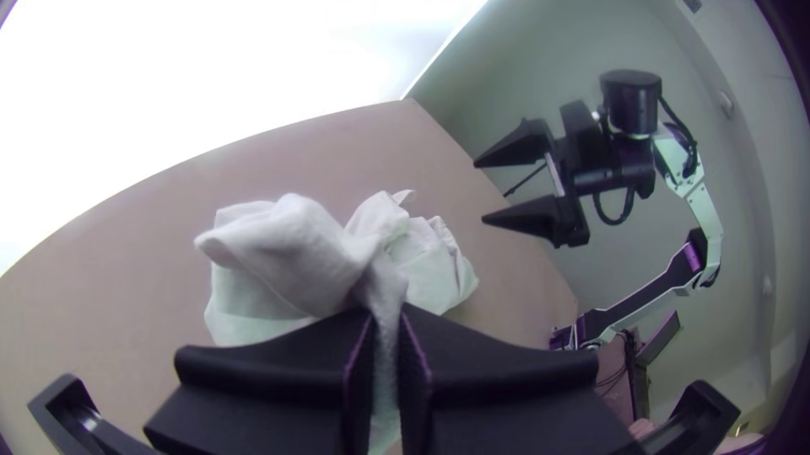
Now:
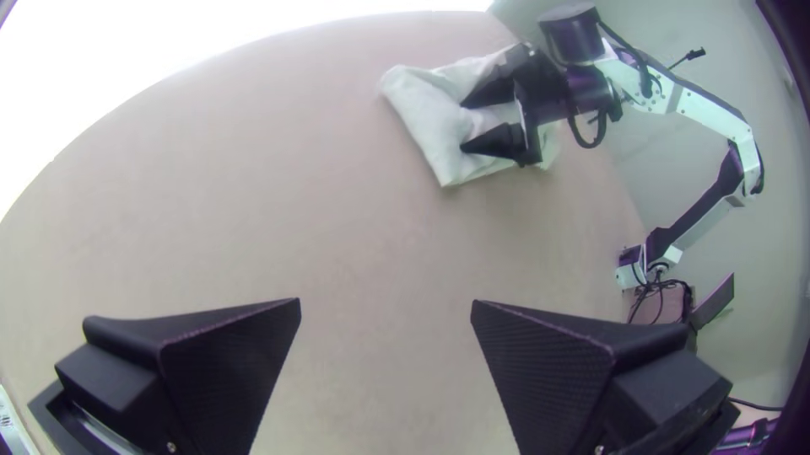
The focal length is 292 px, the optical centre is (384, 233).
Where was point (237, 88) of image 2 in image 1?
[151, 237]
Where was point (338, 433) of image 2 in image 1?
out of view
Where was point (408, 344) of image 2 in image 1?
out of view
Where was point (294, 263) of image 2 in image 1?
hidden
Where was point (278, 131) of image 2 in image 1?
[195, 293]
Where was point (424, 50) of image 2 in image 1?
[341, 167]
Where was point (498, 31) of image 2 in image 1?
[421, 122]
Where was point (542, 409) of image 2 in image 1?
on the gripper
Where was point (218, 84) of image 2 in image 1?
[133, 231]
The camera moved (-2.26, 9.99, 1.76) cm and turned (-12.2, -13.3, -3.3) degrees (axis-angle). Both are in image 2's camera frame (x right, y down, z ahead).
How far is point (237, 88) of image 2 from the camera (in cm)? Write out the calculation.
Same point in image 1: (151, 237)
Lens distortion: too large to triangulate
Depth ~ 27.2 cm
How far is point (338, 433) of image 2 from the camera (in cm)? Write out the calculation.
Same point in image 1: out of view, so can't triangulate
Depth ~ 21.3 cm
